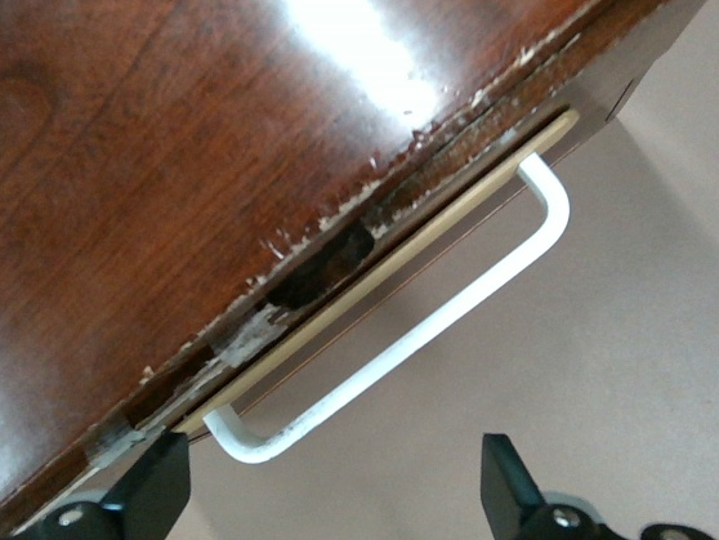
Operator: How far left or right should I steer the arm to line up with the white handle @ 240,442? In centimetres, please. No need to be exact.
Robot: My estimate is 4 centimetres left.
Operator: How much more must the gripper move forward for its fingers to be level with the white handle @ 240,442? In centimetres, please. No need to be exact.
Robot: Approx. 2 centimetres.
